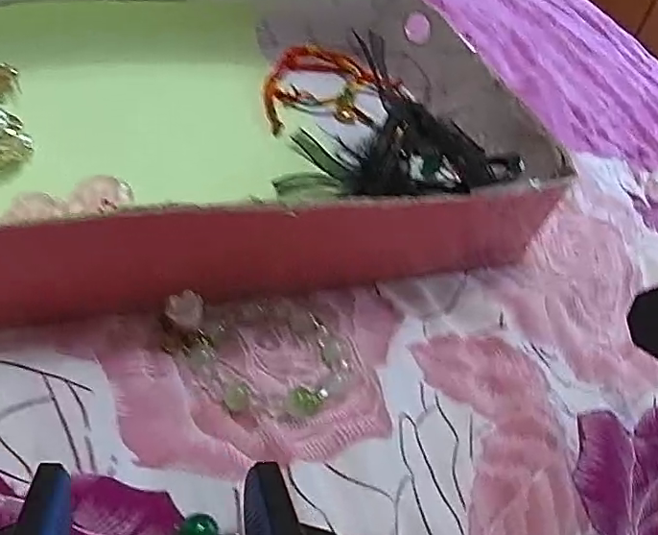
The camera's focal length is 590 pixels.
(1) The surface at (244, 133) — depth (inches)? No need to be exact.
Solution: 9 in.
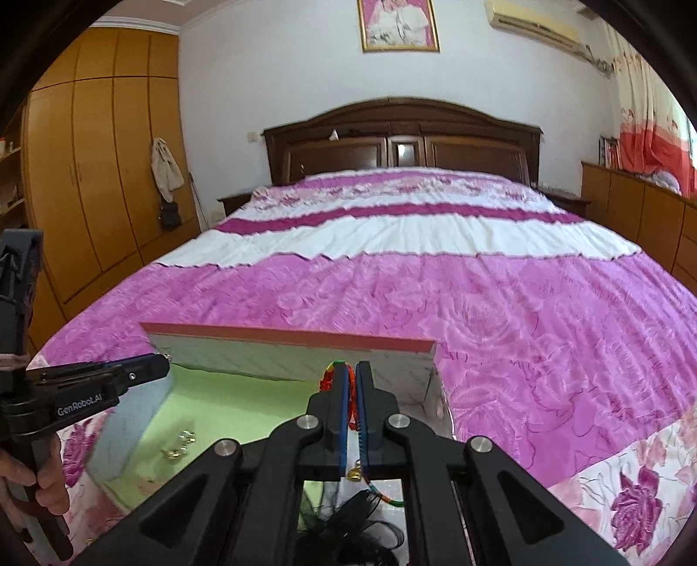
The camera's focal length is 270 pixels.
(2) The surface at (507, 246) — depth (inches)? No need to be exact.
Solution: 19 in.
